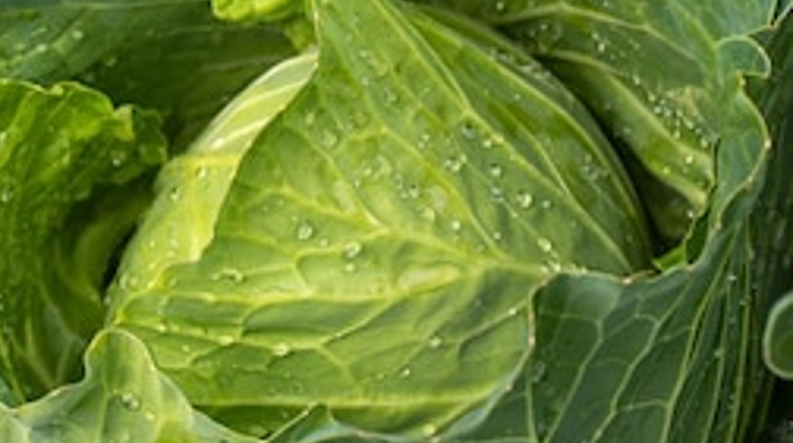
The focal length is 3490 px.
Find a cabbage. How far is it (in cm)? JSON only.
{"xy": [372, 224], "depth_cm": 107.8}
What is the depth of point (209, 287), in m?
1.09
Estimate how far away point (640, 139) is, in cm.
118.9
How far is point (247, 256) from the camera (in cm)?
108.7
